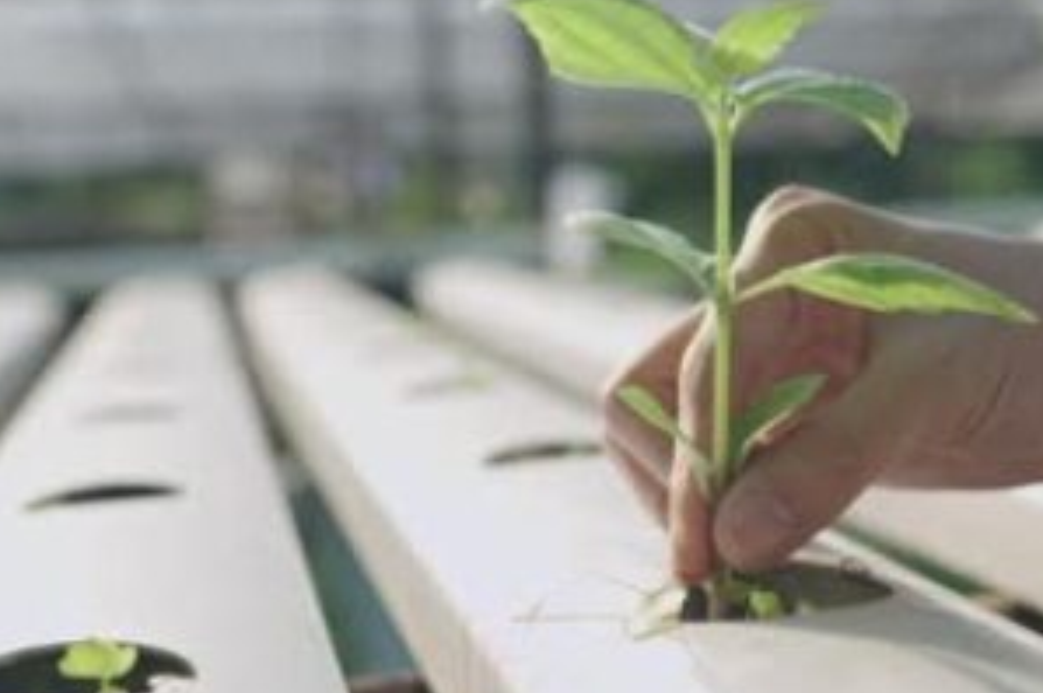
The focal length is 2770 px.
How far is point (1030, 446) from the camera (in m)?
0.761
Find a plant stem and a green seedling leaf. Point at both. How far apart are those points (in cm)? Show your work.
Plant stem: pixel (722, 327), depth ≈ 71.4 cm
Green seedling leaf: pixel (894, 288), depth ≈ 68.6 cm
Difference across the image ≈ 4.3 cm
Depth difference = 71.4 - 68.6 = 2.8 cm
Distance = √(difference across the image² + depth difference²) = √(4.3² + 2.8²) = 5.1 cm
